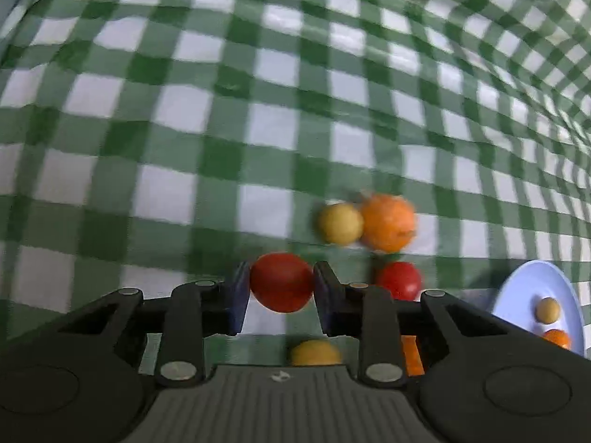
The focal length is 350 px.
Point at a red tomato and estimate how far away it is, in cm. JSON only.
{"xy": [281, 277], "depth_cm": 14.3}
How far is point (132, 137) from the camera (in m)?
0.195
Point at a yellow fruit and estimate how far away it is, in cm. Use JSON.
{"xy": [341, 221], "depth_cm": 20.9}
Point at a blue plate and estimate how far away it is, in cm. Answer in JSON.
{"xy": [534, 281], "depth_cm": 25.9}
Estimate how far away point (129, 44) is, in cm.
21.8
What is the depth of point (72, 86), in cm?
19.1
